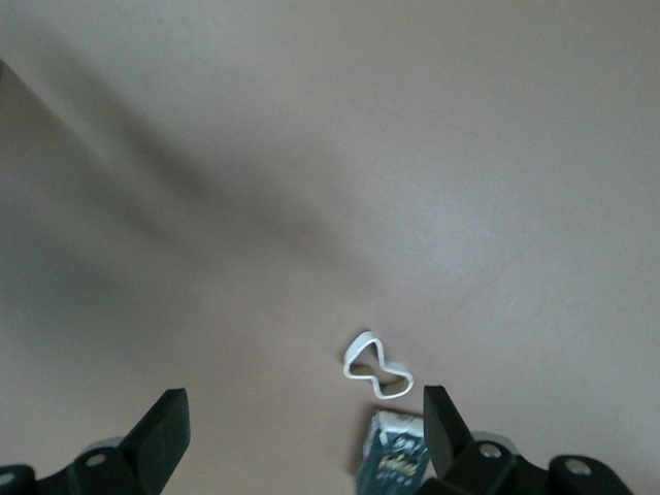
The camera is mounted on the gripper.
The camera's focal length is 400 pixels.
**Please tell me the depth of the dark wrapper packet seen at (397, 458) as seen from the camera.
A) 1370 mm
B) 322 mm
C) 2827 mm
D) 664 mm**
B)

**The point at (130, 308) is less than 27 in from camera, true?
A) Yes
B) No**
A)

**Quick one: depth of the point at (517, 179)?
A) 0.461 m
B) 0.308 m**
B)

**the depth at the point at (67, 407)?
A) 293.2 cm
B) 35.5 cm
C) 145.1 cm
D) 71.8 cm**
B)

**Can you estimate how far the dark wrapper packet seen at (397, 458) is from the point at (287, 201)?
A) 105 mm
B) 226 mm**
B)

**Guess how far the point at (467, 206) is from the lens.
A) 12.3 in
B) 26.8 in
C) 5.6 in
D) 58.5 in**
A)

